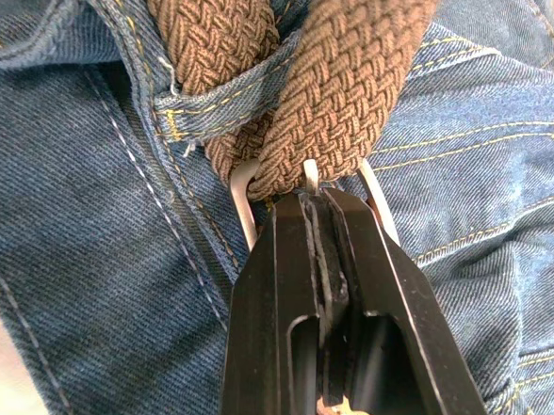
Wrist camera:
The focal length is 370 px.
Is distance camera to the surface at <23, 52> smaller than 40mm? No
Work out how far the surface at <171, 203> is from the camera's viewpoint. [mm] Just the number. 101
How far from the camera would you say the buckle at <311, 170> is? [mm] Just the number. 94
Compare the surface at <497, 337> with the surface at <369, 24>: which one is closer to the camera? surface at <369, 24>
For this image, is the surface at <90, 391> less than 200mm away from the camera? Yes
